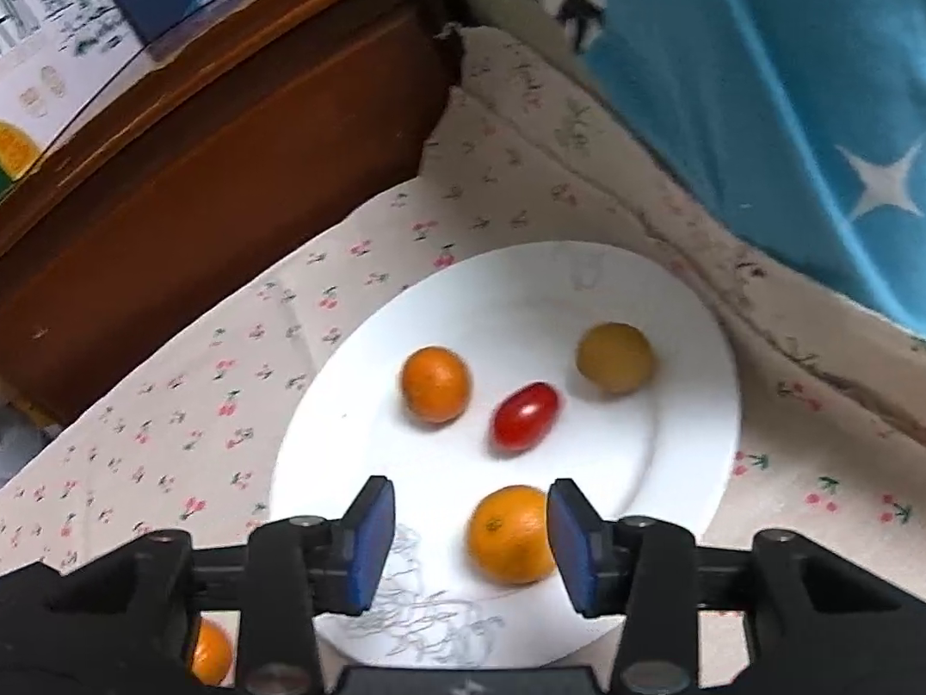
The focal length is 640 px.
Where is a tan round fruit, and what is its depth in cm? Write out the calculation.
Pixel: (614, 357)
Edge pixels: (588, 330), (644, 386)
Size in pixels = sqrt((644 - 588)**2 + (386 - 330)**2) = 79 px
True size ~ 3.1 cm
Distance = focal length * true size / size in pixels = 640 * 3.1 / 79 = 25.1 cm
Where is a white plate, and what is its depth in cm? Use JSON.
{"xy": [697, 383], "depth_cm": 22.1}
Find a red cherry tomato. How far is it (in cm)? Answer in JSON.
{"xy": [525, 416], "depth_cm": 23.8}
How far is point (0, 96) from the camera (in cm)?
33.4
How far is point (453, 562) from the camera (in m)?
0.229
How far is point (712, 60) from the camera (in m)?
0.134
